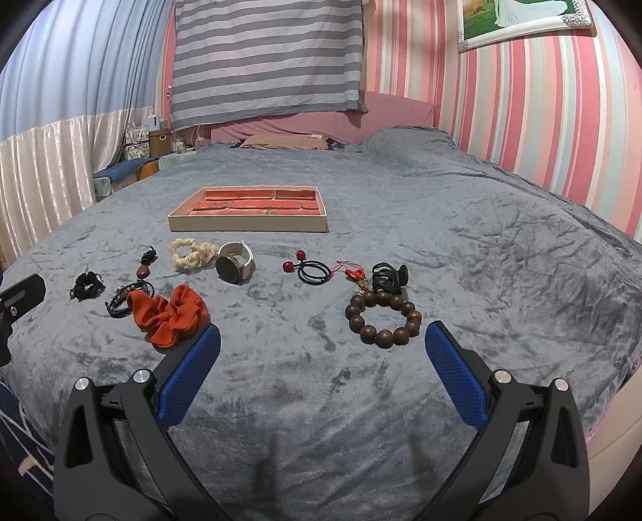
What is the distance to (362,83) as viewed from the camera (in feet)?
5.877

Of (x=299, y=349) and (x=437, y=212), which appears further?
(x=437, y=212)

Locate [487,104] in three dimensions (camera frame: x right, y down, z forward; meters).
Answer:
(1.081, -0.983, 1.118)

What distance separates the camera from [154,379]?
2.41 inches

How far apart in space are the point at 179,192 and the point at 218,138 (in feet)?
5.022

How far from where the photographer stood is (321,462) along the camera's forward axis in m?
0.143

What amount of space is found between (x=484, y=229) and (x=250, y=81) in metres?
2.080

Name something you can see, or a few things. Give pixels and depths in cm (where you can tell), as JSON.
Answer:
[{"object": "watch", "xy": [235, 264], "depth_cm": 32.3}, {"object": "wooden bead bracelet", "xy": [382, 317]}, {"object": "orange scrunchie", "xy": [171, 315], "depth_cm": 23.3}]

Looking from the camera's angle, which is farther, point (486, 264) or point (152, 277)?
point (486, 264)

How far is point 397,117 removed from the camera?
185.5 centimetres

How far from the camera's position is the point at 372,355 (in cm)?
24.9

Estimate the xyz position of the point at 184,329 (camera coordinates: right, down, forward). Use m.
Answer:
(-0.134, 0.073, 0.211)

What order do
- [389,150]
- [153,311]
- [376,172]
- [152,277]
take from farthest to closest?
[389,150], [376,172], [152,277], [153,311]

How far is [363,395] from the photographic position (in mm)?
202

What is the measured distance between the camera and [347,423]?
17.6cm

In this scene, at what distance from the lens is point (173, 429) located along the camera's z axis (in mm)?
143

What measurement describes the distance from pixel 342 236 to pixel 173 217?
0.349 metres
